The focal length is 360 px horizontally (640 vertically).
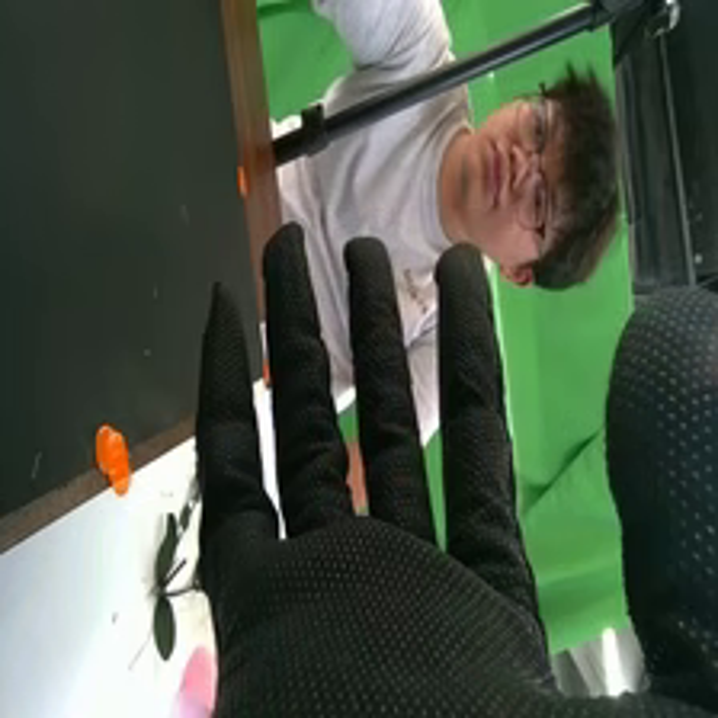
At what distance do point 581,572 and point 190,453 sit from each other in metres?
1.304

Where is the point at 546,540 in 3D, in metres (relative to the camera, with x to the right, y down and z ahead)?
(0.609, 0.342, 1.192)

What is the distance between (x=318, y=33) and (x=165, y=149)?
107.0 cm

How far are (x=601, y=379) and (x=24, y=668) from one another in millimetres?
1397

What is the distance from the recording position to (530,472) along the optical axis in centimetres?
121.6

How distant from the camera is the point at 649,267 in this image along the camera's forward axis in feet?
6.527

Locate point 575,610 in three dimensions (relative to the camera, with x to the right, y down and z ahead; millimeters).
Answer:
(696, 467, 1175)

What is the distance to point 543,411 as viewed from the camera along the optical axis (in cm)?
122.0

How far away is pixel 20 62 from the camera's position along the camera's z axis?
0.146 m

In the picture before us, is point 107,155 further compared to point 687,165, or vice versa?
point 687,165

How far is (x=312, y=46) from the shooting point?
117.6cm

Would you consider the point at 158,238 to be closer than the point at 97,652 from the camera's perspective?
No

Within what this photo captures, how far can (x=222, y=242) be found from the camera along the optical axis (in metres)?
0.303

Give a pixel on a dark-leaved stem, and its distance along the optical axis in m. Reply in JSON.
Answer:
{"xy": [165, 601], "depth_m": 0.190}

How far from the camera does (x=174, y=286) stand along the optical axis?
0.230 metres

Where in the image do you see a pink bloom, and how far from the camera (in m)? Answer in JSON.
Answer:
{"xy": [193, 681], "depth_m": 0.205}

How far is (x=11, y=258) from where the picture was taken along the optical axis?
0.439 ft

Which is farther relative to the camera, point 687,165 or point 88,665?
point 687,165

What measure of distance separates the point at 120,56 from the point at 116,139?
0.031 metres
